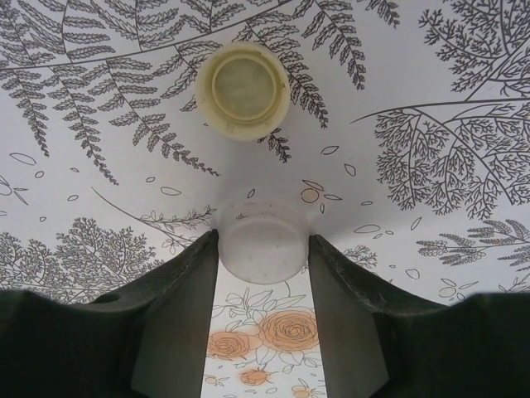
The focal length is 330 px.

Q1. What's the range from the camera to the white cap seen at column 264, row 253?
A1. ~0.134 metres

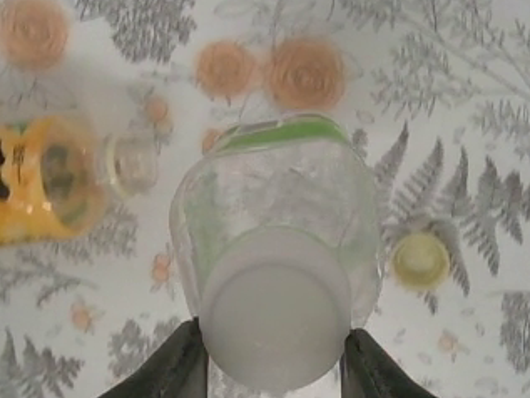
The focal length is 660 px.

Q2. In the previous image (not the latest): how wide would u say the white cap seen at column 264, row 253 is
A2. ~0.037 metres

